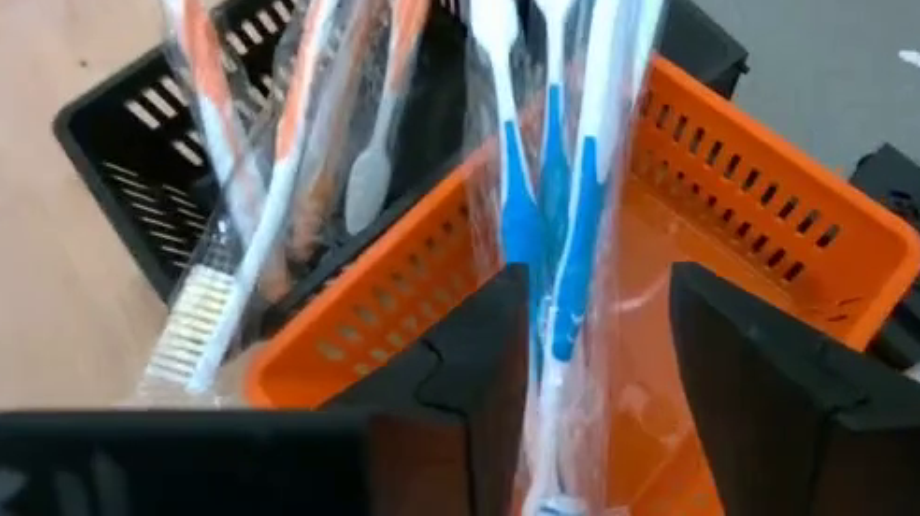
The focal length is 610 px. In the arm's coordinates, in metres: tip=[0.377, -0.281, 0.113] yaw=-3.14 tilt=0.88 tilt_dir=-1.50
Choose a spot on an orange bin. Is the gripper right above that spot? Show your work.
Orange bin: at (760, 247)
Going straight down, the gripper lands at: (597, 368)
Offset right in the picture ≈ 0.058 m
Offset up in the picture ≈ 0.047 m
Picture right, in the arm's axes = (cos(yaw), sin(yaw)) = (cos(-3.14), sin(-3.14)) = (-1.000, -0.002)
Picture up, in the arm's axes = (-sin(yaw), cos(yaw)) = (0.002, -1.000)
Move = offset right × picture right + offset up × picture up = 0.058 × (-1.000, -0.002) + 0.047 × (0.002, -1.000) = (-0.058, -0.047) m
New position = tip + move = (0.377, -0.281) + (-0.058, -0.047) = (0.319, -0.328) m
Length of the move = √((-0.058)² + (-0.047)²) = 0.075 m
Lined up (within 0.02 m)? 0.075 ≥ 0.02, so no
